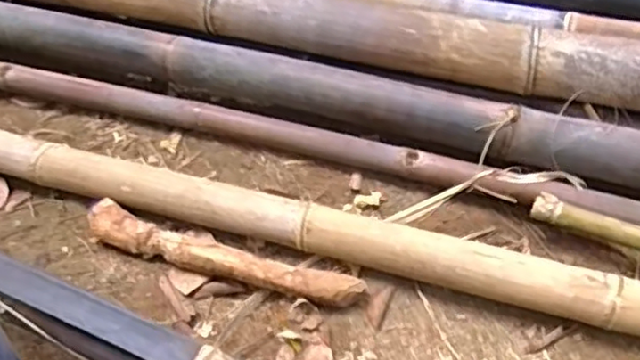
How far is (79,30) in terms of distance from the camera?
3.464 feet

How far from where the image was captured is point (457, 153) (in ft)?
2.970

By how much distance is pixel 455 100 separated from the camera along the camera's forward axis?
88.9 centimetres

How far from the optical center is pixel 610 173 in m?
0.839

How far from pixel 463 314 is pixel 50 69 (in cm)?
79.4

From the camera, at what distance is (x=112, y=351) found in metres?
0.598

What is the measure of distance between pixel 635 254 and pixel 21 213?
2.876 feet

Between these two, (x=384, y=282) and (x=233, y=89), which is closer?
(x=384, y=282)

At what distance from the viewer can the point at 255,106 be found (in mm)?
1029

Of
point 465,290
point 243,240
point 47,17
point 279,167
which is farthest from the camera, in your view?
point 47,17

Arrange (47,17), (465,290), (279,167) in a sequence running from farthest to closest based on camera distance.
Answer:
(47,17)
(279,167)
(465,290)

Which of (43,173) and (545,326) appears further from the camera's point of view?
(43,173)

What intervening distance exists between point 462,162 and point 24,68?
763mm

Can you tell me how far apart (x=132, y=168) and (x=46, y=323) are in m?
0.316

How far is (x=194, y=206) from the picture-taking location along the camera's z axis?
86.2 centimetres

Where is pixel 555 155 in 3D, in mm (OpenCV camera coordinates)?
(316, -33, 851)

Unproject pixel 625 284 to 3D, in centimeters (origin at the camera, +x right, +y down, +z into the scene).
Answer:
(35.6, 12.2, 74.0)

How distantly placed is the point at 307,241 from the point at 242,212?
0.095m

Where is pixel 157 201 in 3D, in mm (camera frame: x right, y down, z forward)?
(-226, 30, 882)

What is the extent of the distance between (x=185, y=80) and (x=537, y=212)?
56.9 cm

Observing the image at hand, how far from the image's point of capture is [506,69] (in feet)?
2.916

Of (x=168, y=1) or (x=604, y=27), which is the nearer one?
(x=604, y=27)

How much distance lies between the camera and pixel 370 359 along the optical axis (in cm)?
77.0
